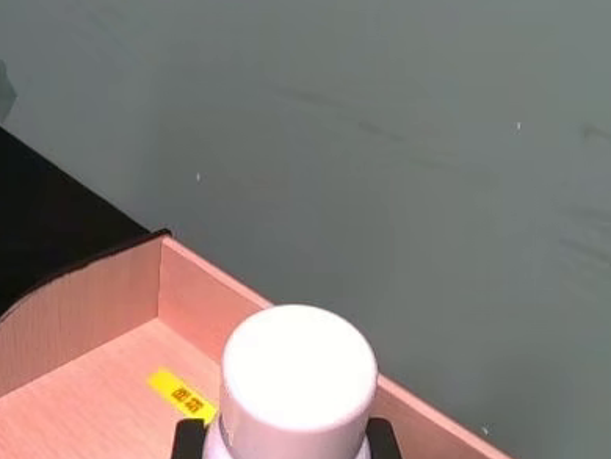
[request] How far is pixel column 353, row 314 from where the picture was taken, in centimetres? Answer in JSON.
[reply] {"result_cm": 45.5}
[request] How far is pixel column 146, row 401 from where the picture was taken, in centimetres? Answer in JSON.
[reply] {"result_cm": 29.2}
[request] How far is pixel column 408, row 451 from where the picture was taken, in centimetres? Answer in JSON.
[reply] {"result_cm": 25.7}
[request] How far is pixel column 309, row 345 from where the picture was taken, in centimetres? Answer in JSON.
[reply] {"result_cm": 13.4}
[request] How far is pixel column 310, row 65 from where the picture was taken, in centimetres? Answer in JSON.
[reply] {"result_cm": 41.4}
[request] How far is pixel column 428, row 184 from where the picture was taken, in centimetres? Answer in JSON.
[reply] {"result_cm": 38.6}
